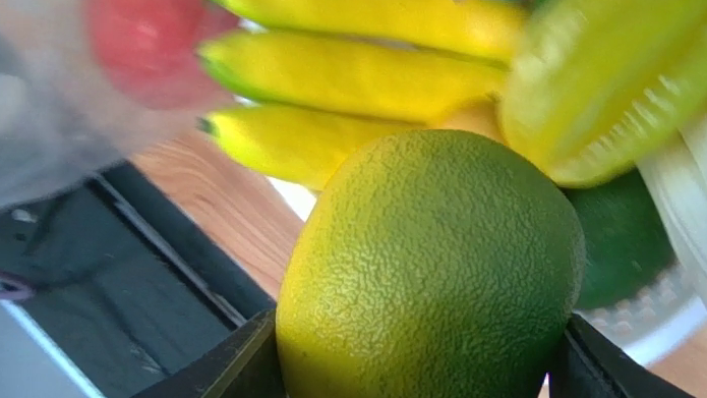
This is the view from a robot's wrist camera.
Tell me how far into the scene the yellow-green citrus at (429,290) sits, measured from the camera.
Answer:
~11cm
How far does the camera sit from the surface at (321,388)?
Answer:
~12cm
Okay, the surface at (210,121) versus the surface at (446,251): which one's closer to the camera?
Answer:
the surface at (446,251)
